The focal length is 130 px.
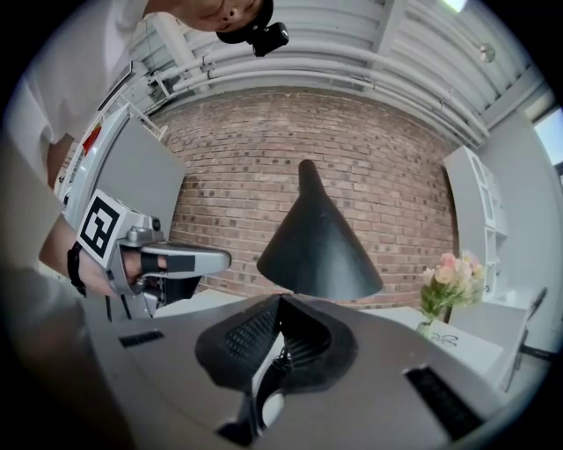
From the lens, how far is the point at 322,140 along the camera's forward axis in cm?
81.2

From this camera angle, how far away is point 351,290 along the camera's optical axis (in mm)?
115

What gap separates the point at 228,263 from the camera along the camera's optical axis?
0.529 feet

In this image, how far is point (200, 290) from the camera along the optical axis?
68.5 cm

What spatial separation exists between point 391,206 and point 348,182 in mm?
322

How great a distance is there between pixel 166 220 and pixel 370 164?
4.469 ft

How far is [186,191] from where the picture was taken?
80.9cm

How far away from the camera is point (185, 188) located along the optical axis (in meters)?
0.81

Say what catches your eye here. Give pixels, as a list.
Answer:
- flowers [449, 277]
- squiggle [449, 338]

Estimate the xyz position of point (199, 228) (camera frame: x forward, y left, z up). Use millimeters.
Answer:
(754, 515, -22)

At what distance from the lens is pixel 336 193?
0.74 meters

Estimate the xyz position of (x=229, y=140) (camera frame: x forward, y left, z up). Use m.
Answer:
(0.858, 0.392, 0.630)

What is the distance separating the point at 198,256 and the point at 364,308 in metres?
0.87

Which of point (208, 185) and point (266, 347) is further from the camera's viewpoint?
point (208, 185)

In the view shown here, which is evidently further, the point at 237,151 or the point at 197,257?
the point at 237,151

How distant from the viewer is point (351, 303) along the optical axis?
62.7 cm

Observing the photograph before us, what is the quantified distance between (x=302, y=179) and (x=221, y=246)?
2.142 ft

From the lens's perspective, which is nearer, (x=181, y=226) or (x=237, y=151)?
(x=181, y=226)
